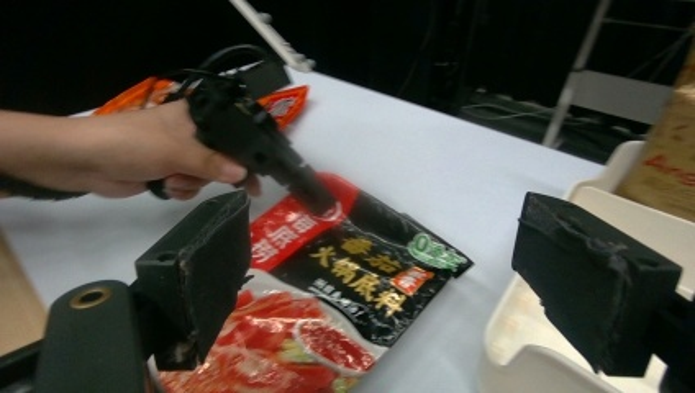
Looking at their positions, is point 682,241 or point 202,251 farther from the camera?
point 682,241

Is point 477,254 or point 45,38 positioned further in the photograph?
point 45,38

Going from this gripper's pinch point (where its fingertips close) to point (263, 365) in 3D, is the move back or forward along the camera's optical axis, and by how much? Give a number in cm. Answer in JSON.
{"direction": "forward", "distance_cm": 8.5}

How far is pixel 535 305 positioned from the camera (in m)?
0.259

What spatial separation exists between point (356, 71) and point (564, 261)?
5.343ft

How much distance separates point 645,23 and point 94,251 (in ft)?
6.389

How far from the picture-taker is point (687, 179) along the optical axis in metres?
0.235

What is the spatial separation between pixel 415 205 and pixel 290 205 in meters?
0.128

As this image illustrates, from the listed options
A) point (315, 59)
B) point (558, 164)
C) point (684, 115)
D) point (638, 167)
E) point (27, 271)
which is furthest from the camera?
point (315, 59)

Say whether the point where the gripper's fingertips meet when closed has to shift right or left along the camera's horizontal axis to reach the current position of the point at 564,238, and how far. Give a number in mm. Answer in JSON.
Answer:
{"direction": "right", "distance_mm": 38}

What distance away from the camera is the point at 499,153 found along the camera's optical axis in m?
0.444

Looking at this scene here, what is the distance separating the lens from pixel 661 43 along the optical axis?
1.465 m

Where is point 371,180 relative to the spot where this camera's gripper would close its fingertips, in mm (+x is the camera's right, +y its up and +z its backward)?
(18, 23, -281)

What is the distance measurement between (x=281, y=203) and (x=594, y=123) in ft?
7.096

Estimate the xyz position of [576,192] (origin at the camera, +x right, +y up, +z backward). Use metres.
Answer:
(0.193, 0.003, -0.297)

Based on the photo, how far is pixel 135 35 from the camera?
3.332 ft

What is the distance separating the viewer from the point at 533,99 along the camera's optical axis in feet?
6.824

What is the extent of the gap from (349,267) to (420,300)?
0.056 m

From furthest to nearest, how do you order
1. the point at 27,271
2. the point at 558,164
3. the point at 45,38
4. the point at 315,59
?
the point at 315,59 → the point at 45,38 → the point at 558,164 → the point at 27,271

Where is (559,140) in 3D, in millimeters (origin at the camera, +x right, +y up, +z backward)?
(1069, 281, -1777)

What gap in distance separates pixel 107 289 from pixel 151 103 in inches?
19.86

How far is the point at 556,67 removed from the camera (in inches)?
75.56

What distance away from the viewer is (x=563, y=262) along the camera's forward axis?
77 mm

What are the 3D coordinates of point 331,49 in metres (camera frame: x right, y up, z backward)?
(-0.068, 0.670, -1.630)

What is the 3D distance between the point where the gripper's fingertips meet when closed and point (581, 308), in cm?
5.8

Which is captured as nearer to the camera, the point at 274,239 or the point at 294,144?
the point at 274,239

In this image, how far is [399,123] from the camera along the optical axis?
1.665 ft
